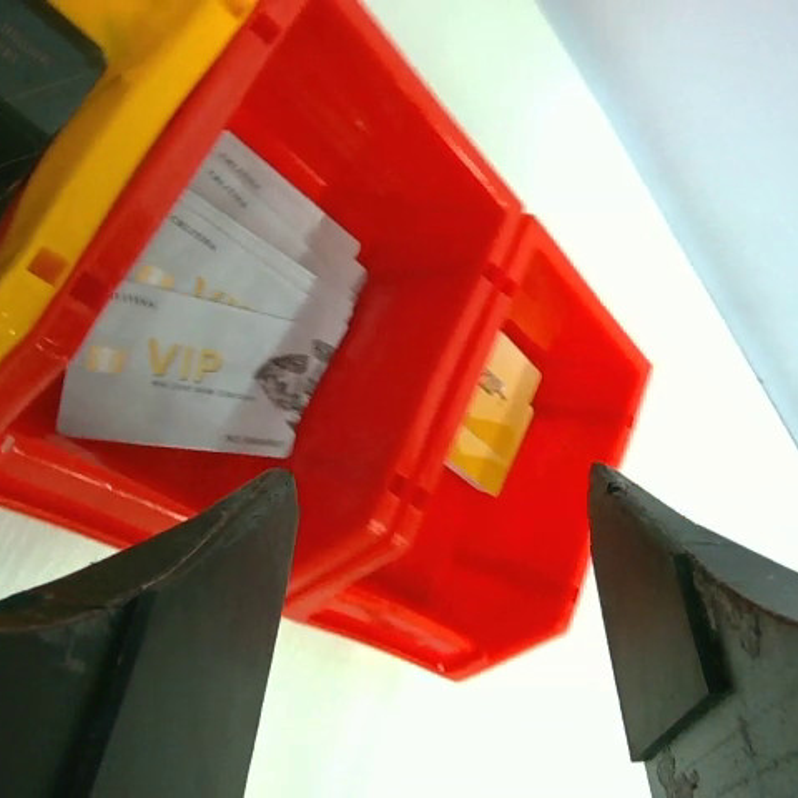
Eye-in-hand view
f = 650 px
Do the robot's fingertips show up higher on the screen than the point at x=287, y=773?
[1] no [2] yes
[2]
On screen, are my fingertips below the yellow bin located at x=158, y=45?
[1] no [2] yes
[2]
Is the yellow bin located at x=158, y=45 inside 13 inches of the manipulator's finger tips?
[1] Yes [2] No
[1]
